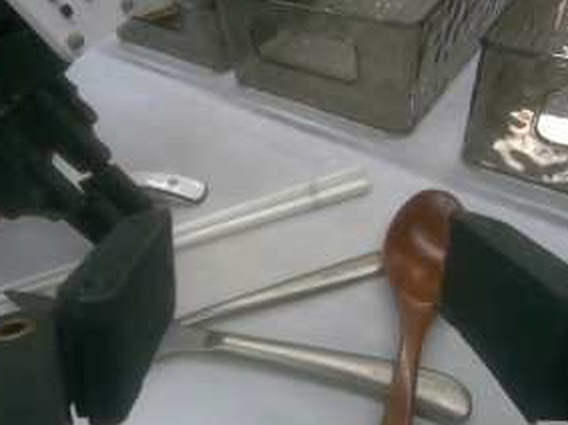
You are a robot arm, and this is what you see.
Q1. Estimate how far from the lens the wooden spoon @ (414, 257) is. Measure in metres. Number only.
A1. 0.208

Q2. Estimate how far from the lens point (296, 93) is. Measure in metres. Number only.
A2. 0.314

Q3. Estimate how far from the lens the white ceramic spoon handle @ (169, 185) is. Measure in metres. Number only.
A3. 0.270

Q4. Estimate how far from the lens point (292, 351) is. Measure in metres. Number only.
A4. 0.195

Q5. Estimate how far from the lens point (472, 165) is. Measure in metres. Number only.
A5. 0.262

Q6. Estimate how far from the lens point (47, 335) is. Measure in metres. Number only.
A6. 0.062

